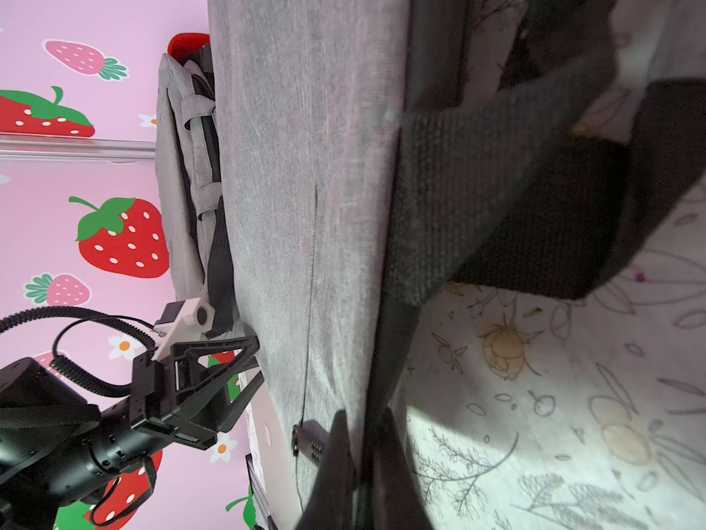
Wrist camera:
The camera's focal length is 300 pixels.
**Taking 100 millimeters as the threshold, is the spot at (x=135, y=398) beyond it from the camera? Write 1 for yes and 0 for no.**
1

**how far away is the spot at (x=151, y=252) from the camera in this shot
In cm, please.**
Somewhere near 71.4 centimeters.

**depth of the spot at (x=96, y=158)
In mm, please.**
About 678 millimeters from the camera.

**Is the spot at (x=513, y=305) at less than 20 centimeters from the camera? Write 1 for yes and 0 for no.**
1

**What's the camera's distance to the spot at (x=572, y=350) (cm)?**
It's about 9.0 centimeters away.

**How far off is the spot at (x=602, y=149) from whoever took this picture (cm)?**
It's roughly 6.8 centimeters from the lens.

